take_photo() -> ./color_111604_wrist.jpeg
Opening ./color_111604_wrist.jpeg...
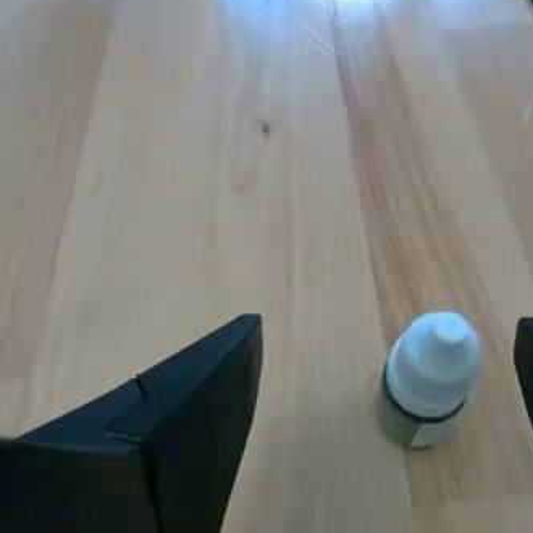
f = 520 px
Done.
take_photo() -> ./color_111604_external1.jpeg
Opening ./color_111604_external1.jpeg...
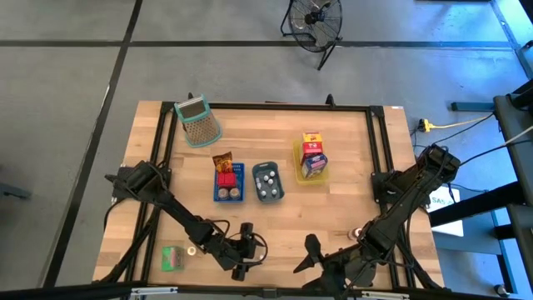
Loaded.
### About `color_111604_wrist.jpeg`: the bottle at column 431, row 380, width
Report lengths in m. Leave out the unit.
0.018

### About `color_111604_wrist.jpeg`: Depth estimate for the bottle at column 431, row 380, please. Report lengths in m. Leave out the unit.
0.097

